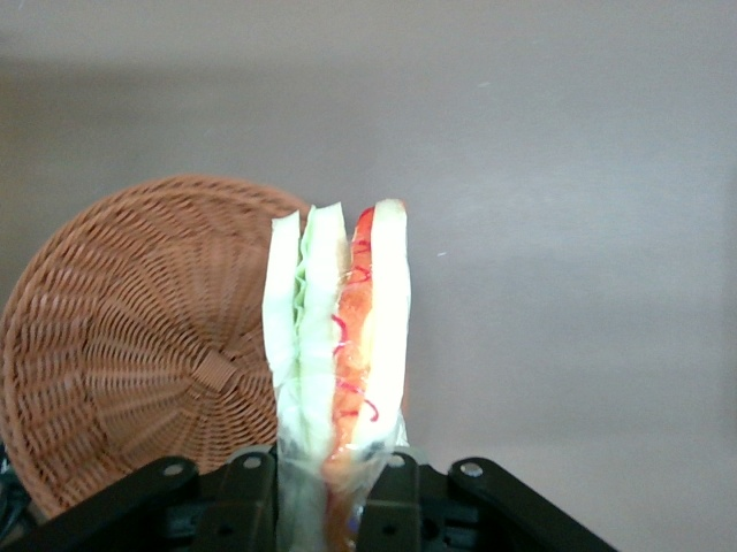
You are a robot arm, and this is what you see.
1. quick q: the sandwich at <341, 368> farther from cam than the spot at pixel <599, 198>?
no
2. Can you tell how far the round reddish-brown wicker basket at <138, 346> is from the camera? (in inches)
~13.9 inches
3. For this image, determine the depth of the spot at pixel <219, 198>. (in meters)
~0.311 meters
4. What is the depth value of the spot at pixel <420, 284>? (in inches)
~14.5 inches
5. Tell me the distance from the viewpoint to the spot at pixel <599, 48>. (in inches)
~14.2 inches
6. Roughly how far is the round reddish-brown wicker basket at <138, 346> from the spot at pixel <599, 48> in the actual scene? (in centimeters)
~44.2 centimeters
